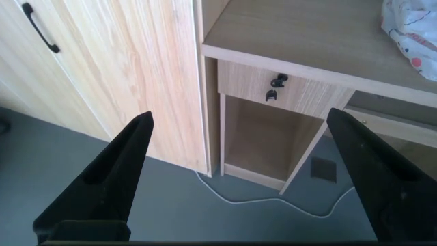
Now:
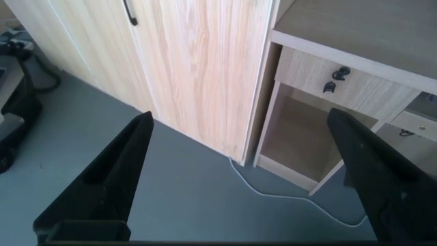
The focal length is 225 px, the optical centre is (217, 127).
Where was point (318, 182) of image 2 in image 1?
[285, 180]
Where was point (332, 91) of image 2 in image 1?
[275, 99]
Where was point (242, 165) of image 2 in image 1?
[210, 176]
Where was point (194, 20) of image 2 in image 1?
[119, 41]
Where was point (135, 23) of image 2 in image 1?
[57, 50]
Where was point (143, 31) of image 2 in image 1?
[69, 58]
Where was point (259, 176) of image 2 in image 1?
[228, 185]
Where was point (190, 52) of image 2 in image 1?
[125, 74]
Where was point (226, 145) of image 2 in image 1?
[188, 161]
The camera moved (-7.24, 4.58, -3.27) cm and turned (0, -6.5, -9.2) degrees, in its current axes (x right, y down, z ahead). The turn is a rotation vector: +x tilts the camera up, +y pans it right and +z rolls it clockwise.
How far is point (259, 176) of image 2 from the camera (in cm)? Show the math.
Same point in image 1: (228, 185)
Lens distortion: small
With the camera's turn undone = (228, 185) rotated by (0, 6.5, 9.2) degrees = (244, 189)
Shift in x = 244 - 259 = -15 px
Pixels from centre = 244 - 217 = 27 px
Depth = (focal length * move right - pixels from centre * move ahead) / shift = (225 * (-7.24) - 27 * (-3.27)) / (-15) = (-1629 - (-88.29)) / (-15) = -1540.71 / (-15) = 102.7 cm
